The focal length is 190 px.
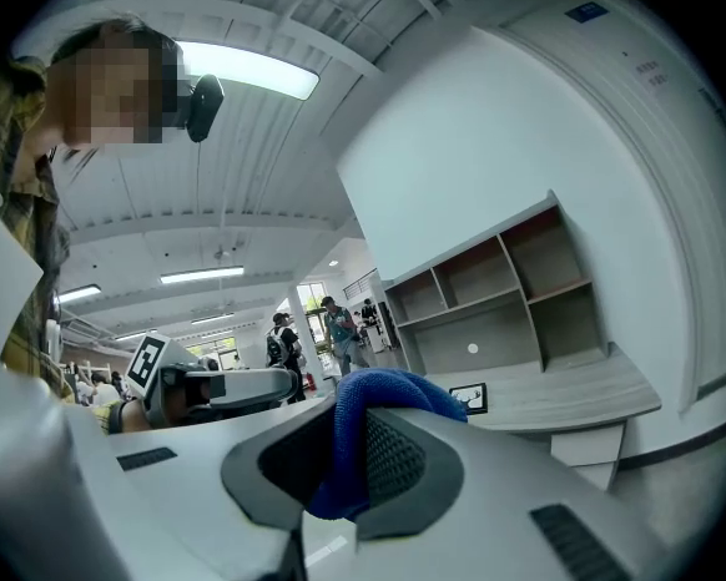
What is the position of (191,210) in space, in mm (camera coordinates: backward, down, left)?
(-1587, -957, 1933)

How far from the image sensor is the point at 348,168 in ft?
4.369

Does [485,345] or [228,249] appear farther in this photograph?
[228,249]

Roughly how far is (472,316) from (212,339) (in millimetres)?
5305

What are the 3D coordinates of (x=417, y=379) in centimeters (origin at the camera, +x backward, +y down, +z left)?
(-9.8, 5.0, -3.1)

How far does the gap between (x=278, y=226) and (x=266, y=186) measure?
2.020 ft

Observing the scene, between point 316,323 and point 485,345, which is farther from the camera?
point 316,323

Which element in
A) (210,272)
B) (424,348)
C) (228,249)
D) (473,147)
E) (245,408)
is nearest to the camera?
(245,408)

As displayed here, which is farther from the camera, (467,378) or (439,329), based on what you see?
(439,329)

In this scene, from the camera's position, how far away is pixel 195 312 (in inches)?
141.66

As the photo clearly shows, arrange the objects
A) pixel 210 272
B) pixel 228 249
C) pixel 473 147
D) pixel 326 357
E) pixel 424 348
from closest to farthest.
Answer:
pixel 473 147
pixel 424 348
pixel 210 272
pixel 228 249
pixel 326 357

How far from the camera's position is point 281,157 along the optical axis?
1.615m

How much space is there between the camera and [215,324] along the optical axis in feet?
12.790

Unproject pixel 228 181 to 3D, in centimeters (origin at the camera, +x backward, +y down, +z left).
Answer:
(-138.7, -104.3, 122.8)

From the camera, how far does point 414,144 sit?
934 millimetres

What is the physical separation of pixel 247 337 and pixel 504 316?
510.4 cm

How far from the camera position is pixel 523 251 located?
2.120ft

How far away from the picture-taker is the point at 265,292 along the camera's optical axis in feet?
14.049

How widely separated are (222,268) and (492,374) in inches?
120.66

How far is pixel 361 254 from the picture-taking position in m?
4.244

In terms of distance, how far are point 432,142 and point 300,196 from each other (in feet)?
6.200

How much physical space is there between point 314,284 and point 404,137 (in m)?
4.058

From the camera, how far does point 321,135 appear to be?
60.05 inches
